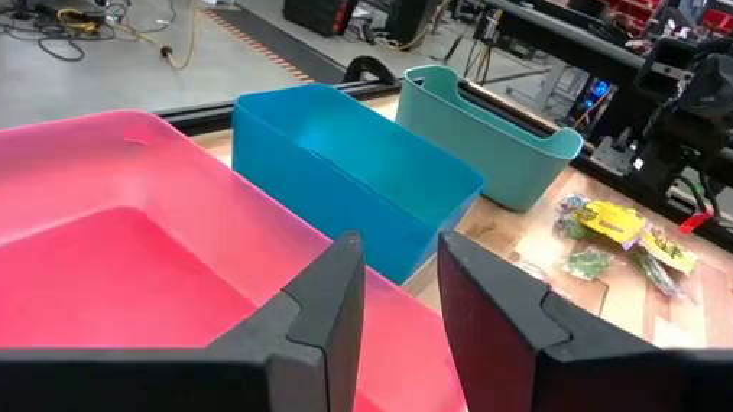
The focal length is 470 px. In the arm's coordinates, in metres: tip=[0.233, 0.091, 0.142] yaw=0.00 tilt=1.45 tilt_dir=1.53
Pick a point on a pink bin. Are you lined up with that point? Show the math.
Pink bin: pixel (87, 237)
Spot straight below the gripper: below the picture
Error right in the picture ≈ -0.132 m
Error up in the picture ≈ 0.142 m
Picture right, in the arm's axes = (cos(yaw), sin(yaw)) = (cos(0.00), sin(0.00)) = (1.000, 0.000)
Picture up, in the arm's axes = (-sin(yaw), cos(yaw)) = (0.000, 1.000)
Move = error right · picture right + error up · picture up = -0.132 · (1.000, 0.000) + 0.142 · (0.000, 1.000) = (-0.132, 0.142) m
Goal = tip + move = (0.233, 0.091) + (-0.132, 0.142) = (0.101, 0.233) m
Distance to move = √((-0.132)² + 0.142²) = 0.194 m
Lined up (within 0.02 m)? 0.194 ≥ 0.02, so no
